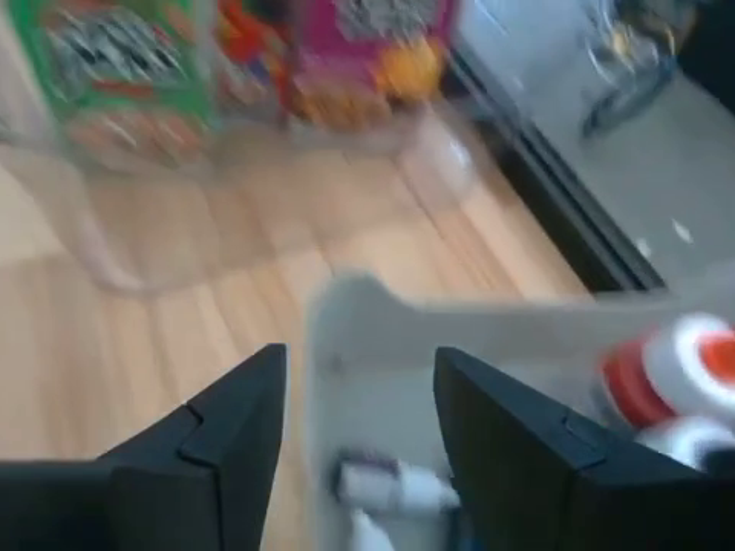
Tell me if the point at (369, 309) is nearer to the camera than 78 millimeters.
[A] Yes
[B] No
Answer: B
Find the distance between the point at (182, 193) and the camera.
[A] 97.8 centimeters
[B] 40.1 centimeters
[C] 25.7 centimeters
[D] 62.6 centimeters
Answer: C
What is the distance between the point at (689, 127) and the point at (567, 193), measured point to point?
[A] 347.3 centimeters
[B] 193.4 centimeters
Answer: B
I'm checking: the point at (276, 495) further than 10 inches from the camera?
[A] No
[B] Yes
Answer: A
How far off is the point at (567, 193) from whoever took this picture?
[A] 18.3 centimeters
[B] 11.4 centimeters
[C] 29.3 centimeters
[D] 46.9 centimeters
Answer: C
